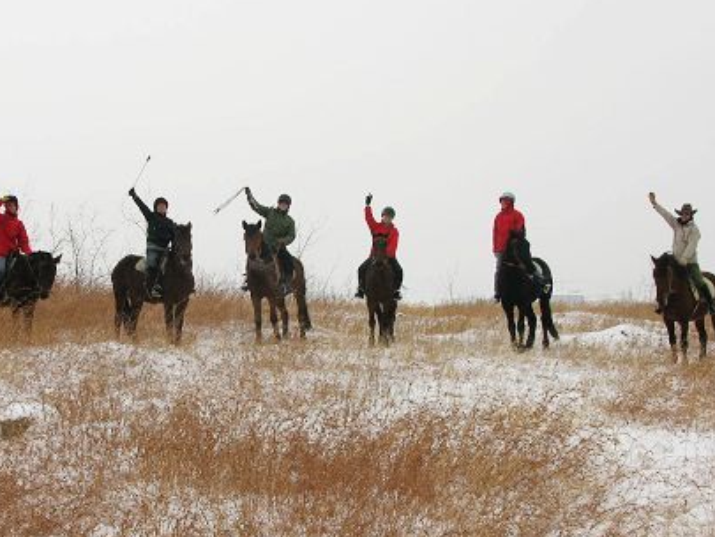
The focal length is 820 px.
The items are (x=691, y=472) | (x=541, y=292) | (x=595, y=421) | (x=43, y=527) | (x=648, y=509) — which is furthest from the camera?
(x=541, y=292)

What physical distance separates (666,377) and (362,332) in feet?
23.7

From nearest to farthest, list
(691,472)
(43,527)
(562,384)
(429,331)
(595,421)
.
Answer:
(43,527)
(691,472)
(595,421)
(562,384)
(429,331)

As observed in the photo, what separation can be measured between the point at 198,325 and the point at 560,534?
11.6 metres

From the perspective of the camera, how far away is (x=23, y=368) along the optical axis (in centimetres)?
961

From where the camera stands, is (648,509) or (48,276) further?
(48,276)

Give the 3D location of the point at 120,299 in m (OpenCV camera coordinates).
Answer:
(-4.01, 0.52, 13.59)

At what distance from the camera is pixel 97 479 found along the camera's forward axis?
578 centimetres

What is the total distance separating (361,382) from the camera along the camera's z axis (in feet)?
34.3

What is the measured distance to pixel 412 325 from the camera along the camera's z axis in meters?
19.1

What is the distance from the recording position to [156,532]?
500 centimetres

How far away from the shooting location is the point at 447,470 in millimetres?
6487

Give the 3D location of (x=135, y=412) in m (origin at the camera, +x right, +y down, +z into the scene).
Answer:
(-2.21, 1.43, 7.93)

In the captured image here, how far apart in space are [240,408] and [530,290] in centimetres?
783

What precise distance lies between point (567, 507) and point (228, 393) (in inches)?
171

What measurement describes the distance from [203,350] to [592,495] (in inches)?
300

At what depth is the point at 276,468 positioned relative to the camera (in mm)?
6349

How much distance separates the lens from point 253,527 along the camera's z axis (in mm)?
5117

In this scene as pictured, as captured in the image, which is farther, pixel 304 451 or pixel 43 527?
pixel 304 451

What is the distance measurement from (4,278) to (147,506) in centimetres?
830

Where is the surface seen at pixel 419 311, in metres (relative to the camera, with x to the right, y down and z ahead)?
(1.69, 1.23, 23.09)

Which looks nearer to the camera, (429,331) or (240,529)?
(240,529)

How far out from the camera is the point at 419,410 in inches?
327
